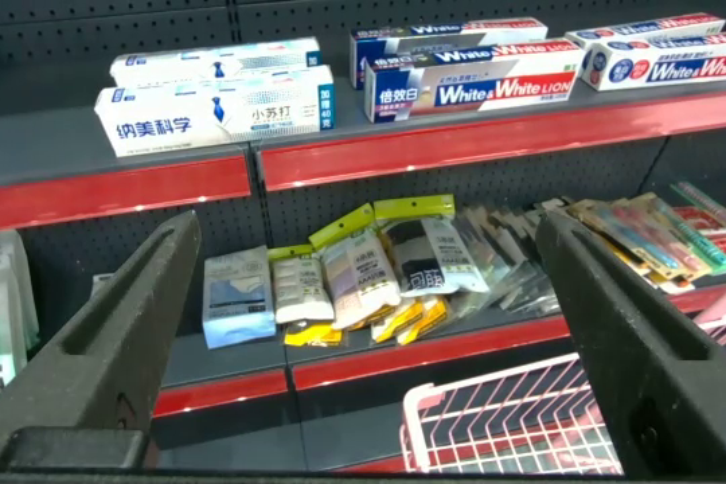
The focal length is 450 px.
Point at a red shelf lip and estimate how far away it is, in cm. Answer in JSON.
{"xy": [316, 163], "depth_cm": 43.6}
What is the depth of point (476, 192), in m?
0.910
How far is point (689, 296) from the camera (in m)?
0.800
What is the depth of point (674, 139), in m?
0.920
